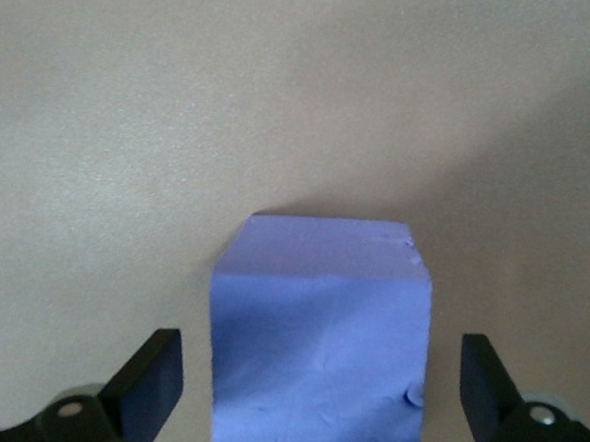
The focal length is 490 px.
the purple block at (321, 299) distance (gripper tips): 4.5 centimetres
